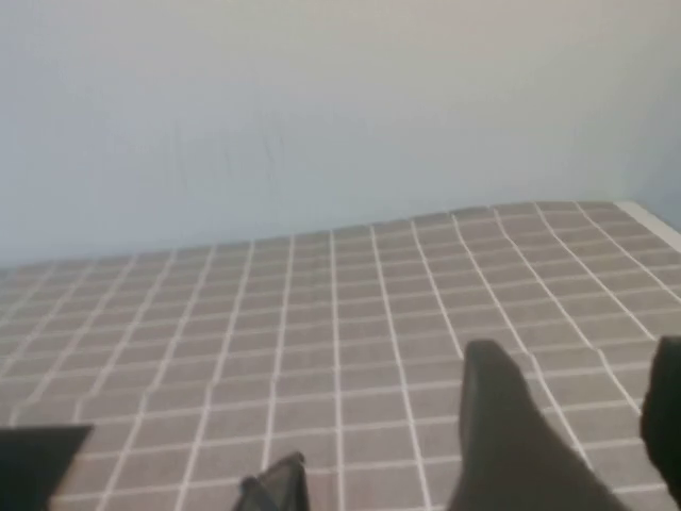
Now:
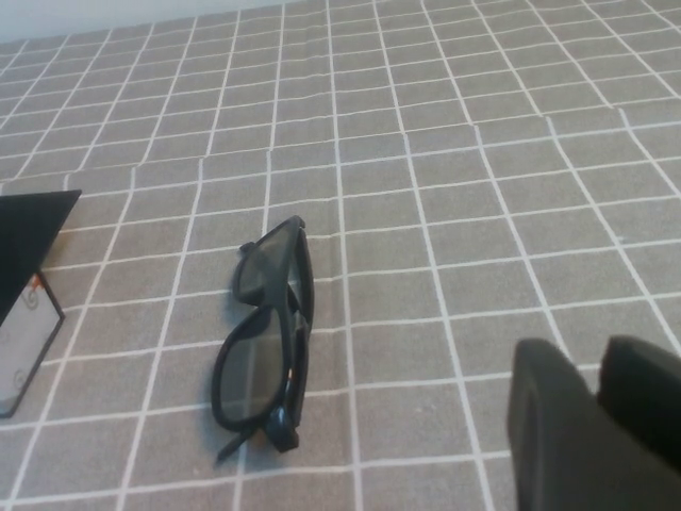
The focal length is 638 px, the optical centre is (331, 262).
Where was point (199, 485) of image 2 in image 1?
out of view
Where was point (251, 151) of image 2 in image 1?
[257, 377]
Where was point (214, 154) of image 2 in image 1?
[221, 379]
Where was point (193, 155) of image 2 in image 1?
[201, 380]
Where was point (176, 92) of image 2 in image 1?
[190, 317]
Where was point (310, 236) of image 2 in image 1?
[309, 471]
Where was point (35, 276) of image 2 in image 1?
[42, 509]
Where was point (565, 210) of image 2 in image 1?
hidden
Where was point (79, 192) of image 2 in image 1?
[91, 425]
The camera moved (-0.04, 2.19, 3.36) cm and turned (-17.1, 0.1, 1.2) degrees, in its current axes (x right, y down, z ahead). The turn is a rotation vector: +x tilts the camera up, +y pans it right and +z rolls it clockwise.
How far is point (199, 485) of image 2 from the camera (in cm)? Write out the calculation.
Same point in image 1: out of view, so can't triangulate
Depth by eye ≈ 26.6 cm
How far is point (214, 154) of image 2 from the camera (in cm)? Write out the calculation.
Same point in image 1: (221, 379)
Lens distortion: small
Without the rotation = (221, 379) rotated by (17.1, -0.1, -1.2) degrees = (221, 189)
Parallax in y = 189 − 154 = 35 px
Pixels from centre = 189 − 262 = -73 px
Depth = (focal length × move down − pixels from centre × move ahead) / parallax = (638 × 2.19 − (-73) × 3.36) / 35 = (1397.22 − (-245.28)) / 35 = 1642.5 / 35 = 46.9 cm
